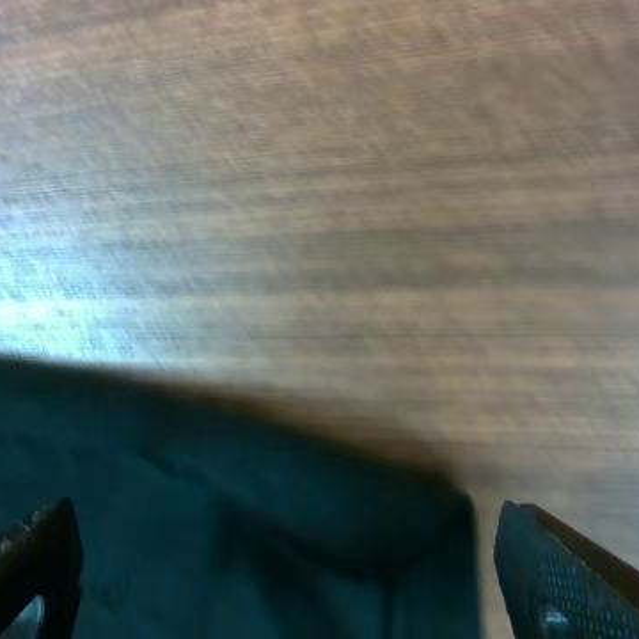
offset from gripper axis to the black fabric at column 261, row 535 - left by 0.008 metres / down by 0.021 metres
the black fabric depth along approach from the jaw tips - 0.020 metres
